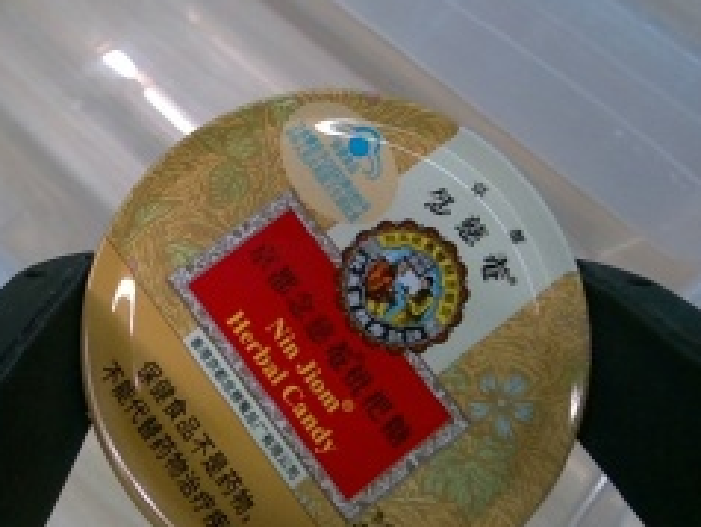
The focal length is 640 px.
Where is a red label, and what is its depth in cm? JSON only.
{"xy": [354, 398], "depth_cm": 7.3}
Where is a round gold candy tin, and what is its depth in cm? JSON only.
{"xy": [337, 354], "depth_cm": 7.3}
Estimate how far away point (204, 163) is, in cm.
7.6
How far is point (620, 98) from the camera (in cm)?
31.1
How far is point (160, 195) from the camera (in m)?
0.08
